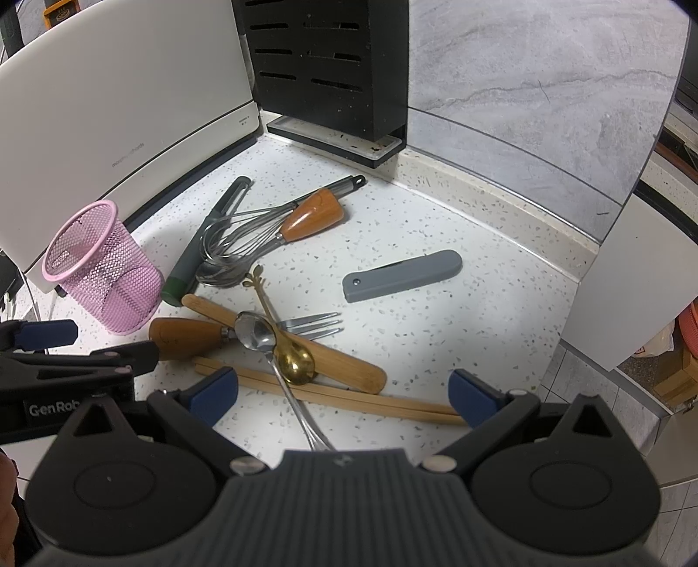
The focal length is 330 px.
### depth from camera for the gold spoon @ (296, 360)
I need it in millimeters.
219 millimeters

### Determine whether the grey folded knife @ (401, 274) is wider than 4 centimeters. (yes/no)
no

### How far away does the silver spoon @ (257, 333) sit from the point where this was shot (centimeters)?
22.8 centimeters

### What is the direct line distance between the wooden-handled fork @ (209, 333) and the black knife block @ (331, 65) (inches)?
9.4 inches

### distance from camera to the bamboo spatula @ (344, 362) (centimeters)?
22.2 centimeters

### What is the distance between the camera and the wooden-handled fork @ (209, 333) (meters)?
0.228 meters

